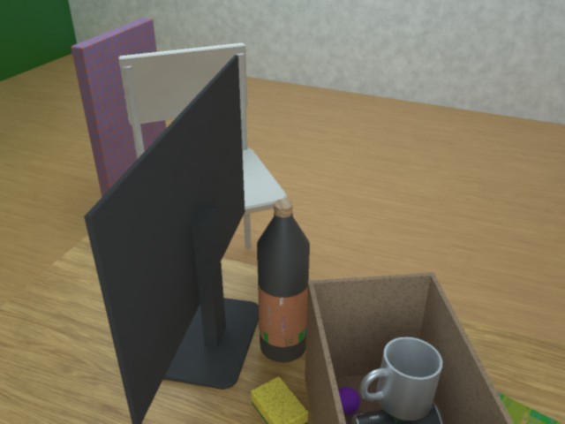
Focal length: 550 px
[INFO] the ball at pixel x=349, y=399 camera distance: 880 millimeters
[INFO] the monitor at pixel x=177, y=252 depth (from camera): 827 millimeters
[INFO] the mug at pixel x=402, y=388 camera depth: 736 millimeters
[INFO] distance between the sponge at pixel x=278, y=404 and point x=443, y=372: 264 millimeters
